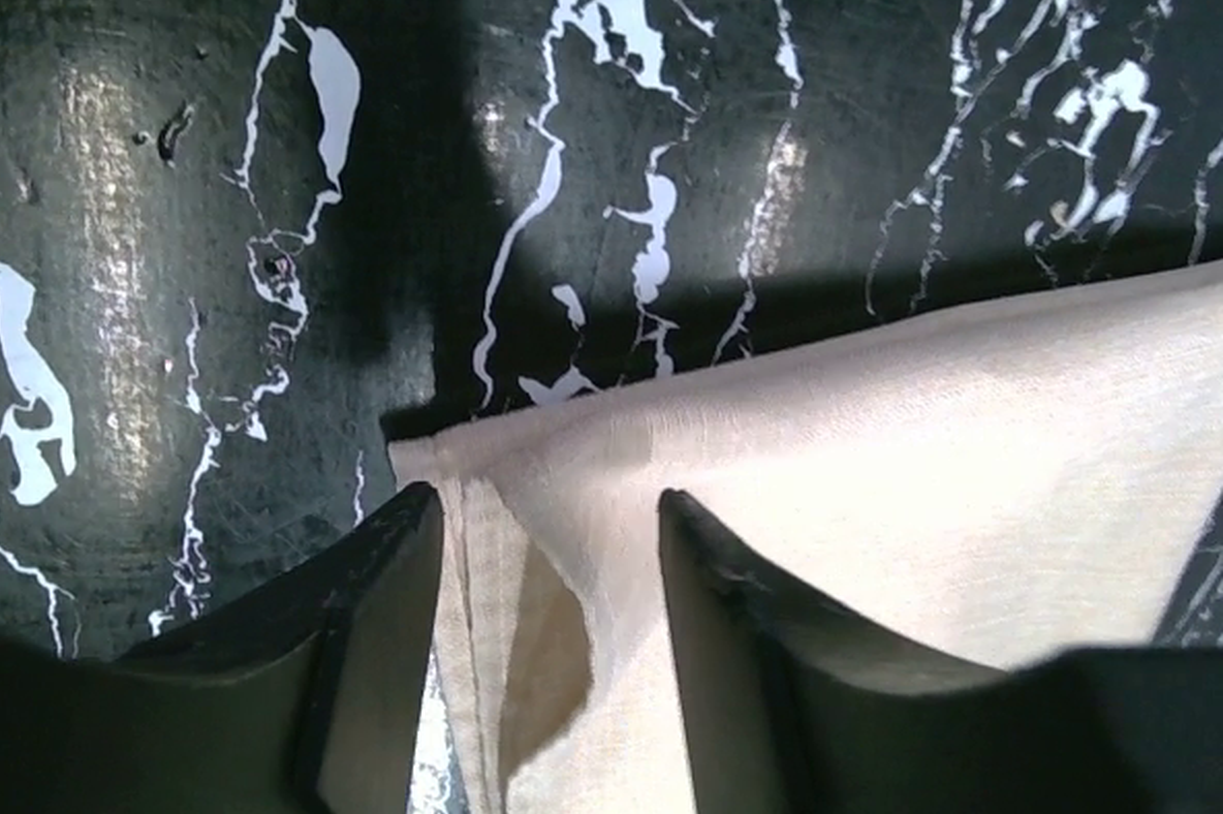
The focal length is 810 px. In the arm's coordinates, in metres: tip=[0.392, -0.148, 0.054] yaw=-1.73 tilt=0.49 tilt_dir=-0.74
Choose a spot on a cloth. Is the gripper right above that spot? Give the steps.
Cloth: at (986, 474)
Going straight down, the gripper lands at: (509, 412)
Error right in the image ≈ 0.133 m
Error up in the image ≈ -0.033 m
Image right, in the arm's axes = (cos(yaw), sin(yaw)) = (cos(-1.73), sin(-1.73)) = (-0.159, -0.987)
Image up, in the arm's axes = (-sin(yaw), cos(yaw)) = (0.987, -0.159)
Move = error right * image right + error up * image up = 0.133 * (-0.159, -0.987) + (-0.033) * (0.987, -0.159) = (-0.054, -0.126) m
Goal = tip + move = (0.392, -0.148) + (-0.054, -0.126) = (0.338, -0.274) m
Distance to move = sqrt((-0.054)^2 + (-0.126)^2) = 0.137 m
Lined up (within 0.02 m)? 0.137 >= 0.02, so no
